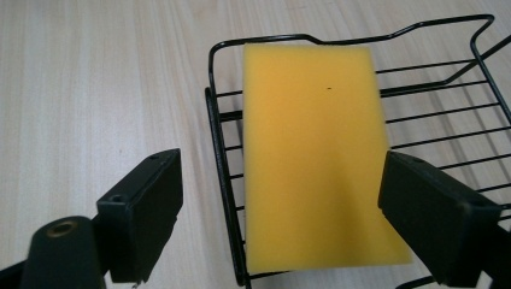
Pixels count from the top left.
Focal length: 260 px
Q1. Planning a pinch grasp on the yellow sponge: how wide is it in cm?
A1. 7.2 centimetres.

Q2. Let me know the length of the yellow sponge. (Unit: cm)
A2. 11.3 centimetres.

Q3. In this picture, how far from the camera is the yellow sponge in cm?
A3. 12.9 centimetres.

